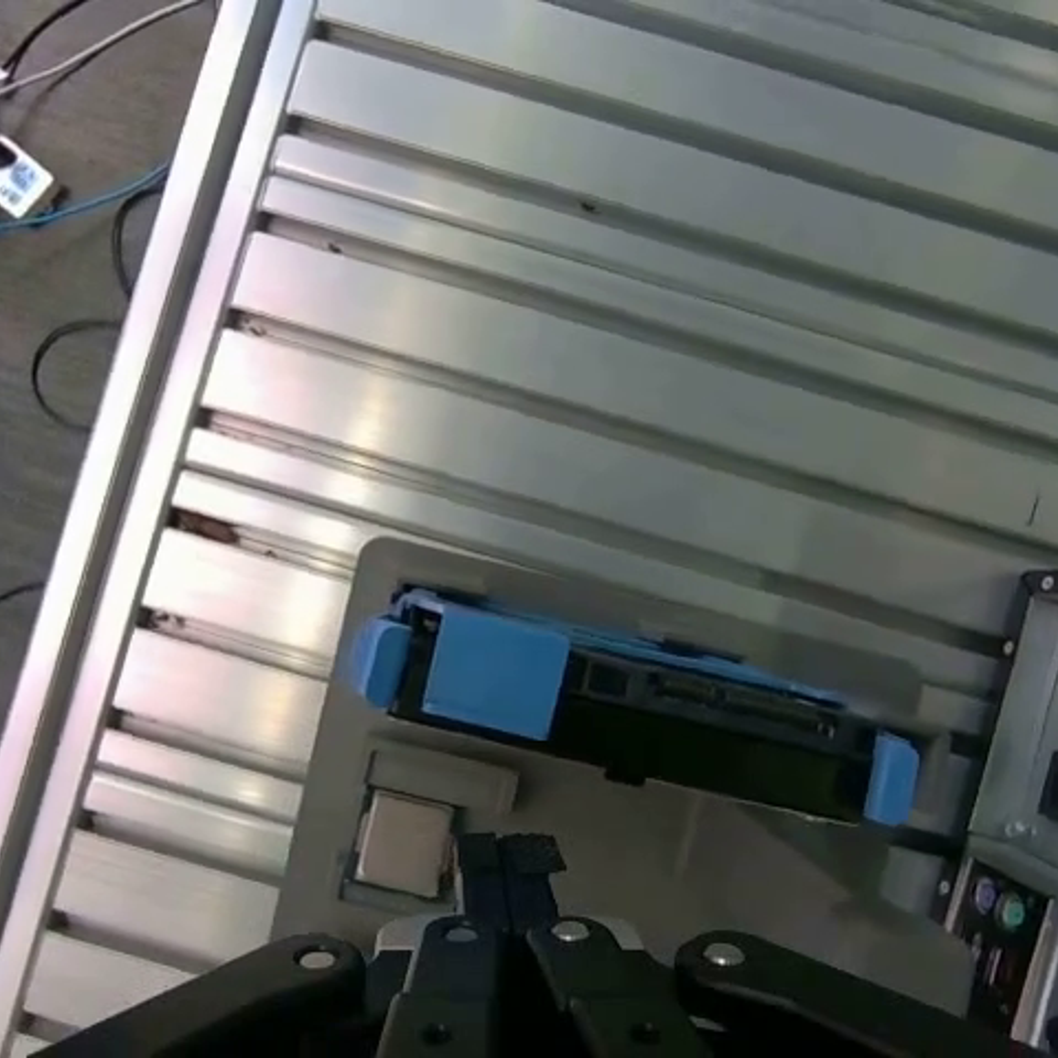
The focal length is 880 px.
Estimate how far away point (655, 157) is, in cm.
34.1
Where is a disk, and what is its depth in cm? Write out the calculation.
Pixel: (693, 710)
Edge pixels: (356, 645), (916, 776)
Size in the image = √((916 − 356)² + (776 − 645)²) = 575 px
Real size ≈ 11.2 cm
Distance = focal length × real size / size in the image = 880 × 11.2 / 575 = 17.1 cm
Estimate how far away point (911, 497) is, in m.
0.336
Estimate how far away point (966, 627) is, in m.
0.335
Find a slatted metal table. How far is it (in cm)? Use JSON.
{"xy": [671, 287], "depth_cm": 34.0}
